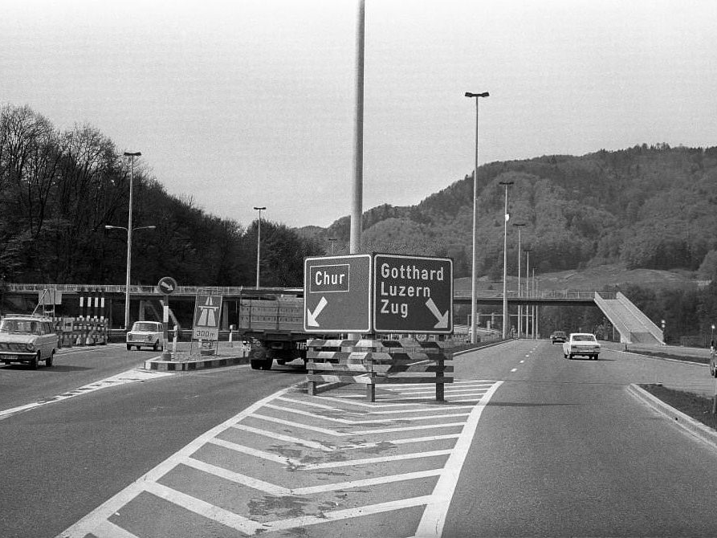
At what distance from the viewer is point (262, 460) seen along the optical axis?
10.6 meters

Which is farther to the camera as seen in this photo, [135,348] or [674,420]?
[135,348]

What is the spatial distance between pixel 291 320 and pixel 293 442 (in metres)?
17.0

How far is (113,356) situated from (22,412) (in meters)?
22.6

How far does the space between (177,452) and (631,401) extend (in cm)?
1236

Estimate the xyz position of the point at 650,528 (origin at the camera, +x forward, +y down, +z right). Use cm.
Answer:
(732, 226, 255)

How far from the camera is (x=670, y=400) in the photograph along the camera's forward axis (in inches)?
730

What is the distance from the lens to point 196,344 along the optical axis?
51.1 meters

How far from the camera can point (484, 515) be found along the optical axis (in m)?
7.73

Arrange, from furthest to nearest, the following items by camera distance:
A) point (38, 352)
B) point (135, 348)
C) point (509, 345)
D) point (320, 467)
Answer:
1. point (509, 345)
2. point (135, 348)
3. point (38, 352)
4. point (320, 467)

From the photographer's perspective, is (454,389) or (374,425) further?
(454,389)

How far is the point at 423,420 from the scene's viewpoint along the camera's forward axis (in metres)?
14.8

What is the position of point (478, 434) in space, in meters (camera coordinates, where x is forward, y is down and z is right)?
(13.16, 2.58, 1.87)

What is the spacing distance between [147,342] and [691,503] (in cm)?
4116

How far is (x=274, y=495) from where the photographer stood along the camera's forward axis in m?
8.60

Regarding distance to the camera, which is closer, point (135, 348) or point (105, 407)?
point (105, 407)

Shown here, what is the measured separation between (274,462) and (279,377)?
1536 cm

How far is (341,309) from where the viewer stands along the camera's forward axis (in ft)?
59.7

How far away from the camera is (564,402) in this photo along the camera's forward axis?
62.2 feet

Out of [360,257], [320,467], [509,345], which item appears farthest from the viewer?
[509,345]

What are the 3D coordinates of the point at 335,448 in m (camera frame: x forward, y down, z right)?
(11.67, 2.48, -0.32)

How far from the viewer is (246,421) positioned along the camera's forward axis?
1417 cm

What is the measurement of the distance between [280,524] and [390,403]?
10.3m
